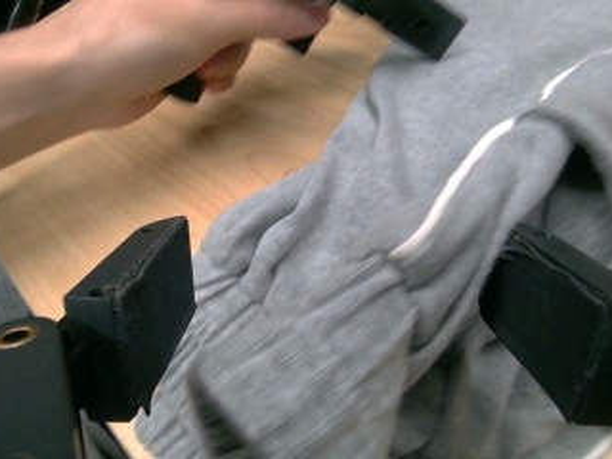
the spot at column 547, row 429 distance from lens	117mm
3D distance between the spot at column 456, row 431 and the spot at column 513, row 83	151mm
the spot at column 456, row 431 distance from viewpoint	122mm
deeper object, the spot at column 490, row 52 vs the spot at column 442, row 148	The spot at column 490, row 52
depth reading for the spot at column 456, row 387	123mm
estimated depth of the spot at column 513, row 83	188mm
